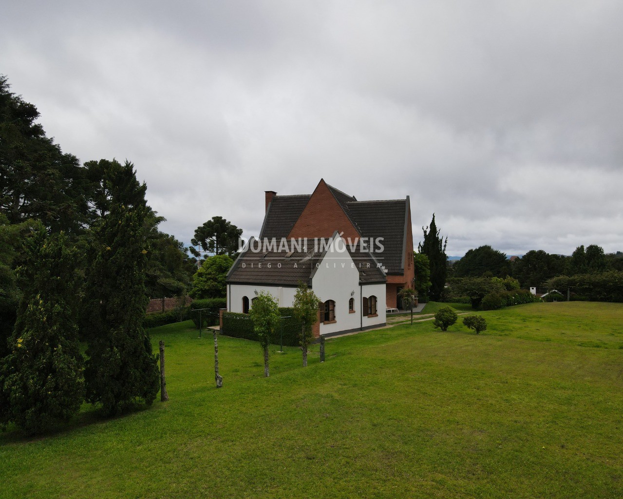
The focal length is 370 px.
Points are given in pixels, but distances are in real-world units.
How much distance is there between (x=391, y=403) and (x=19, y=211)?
74.4 ft

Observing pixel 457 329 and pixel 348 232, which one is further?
pixel 348 232

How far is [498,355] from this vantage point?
1305 centimetres

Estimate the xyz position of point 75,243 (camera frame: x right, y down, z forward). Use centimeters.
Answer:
(-1360, -35, 2131)

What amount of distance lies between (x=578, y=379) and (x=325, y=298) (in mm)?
11892

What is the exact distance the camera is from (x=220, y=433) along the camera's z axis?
7.38 metres

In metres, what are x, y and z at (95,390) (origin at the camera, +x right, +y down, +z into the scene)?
(-4.78, 3.11, 8.17)

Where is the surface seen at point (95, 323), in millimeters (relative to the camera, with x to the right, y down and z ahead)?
(-4910, 1675, 8391)

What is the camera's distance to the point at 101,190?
3033 centimetres

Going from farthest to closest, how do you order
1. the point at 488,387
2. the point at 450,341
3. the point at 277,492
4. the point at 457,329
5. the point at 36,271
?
the point at 457,329 → the point at 450,341 → the point at 488,387 → the point at 36,271 → the point at 277,492

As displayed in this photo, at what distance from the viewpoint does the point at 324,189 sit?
3000cm

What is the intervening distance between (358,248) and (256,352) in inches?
448

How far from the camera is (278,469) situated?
606 cm

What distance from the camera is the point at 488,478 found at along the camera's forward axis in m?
5.74

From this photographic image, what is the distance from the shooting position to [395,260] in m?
29.0

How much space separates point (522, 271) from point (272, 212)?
58.1m

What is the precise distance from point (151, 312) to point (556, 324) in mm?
27858

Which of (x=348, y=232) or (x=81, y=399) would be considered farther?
(x=348, y=232)

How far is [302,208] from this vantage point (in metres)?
31.6

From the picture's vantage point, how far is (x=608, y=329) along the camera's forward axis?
19188mm

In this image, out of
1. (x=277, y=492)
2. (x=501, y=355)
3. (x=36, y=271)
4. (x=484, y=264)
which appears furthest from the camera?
(x=484, y=264)

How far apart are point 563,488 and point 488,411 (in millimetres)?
2717

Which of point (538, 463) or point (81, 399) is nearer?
point (538, 463)
